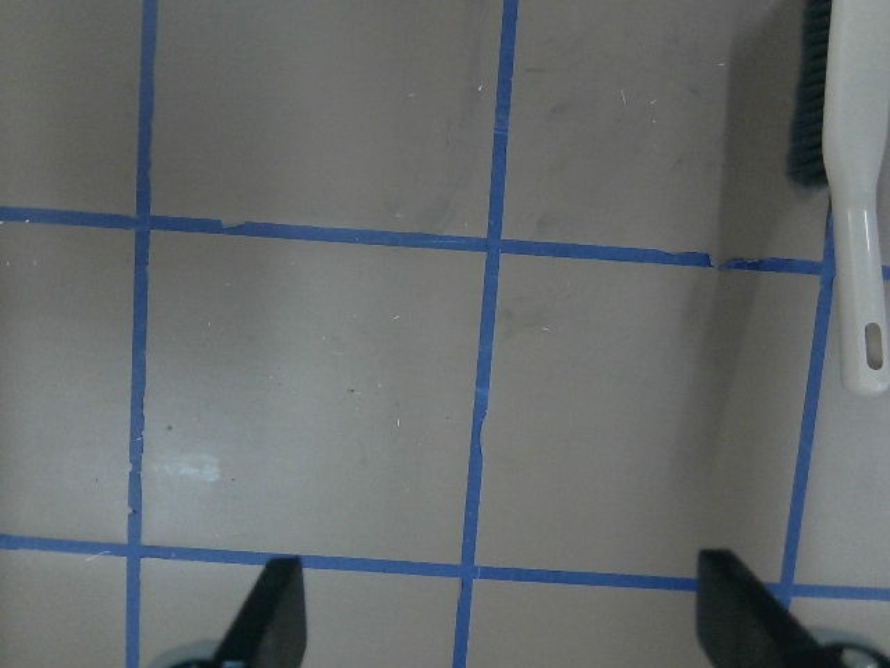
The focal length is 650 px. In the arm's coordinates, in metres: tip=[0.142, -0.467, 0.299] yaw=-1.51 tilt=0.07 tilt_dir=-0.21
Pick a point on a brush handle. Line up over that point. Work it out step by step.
Brush handle: at (857, 80)
Spot straight below the gripper: (461, 401)
Gap right in the picture ≈ 0.243 m
Gap up in the picture ≈ 0.201 m
Picture right, in the arm's axes = (cos(yaw), sin(yaw)) = (cos(-1.51), sin(-1.51)) = (0.061, -0.998)
Picture up, in the arm's axes = (-sin(yaw), cos(yaw)) = (0.998, 0.061)
Move = gap right × picture right + gap up × picture up = 0.243 × (0.061, -0.998) + 0.201 × (0.998, 0.061) = (0.215, -0.230) m
Goal = tip + move = (0.142, -0.467) + (0.215, -0.230) = (0.357, -0.697) m
Length of the move = √(0.215² + (-0.230)²) = 0.315 m
Lined up to begin with (within 0.02 m)? 0.315 ≥ 0.02, so no
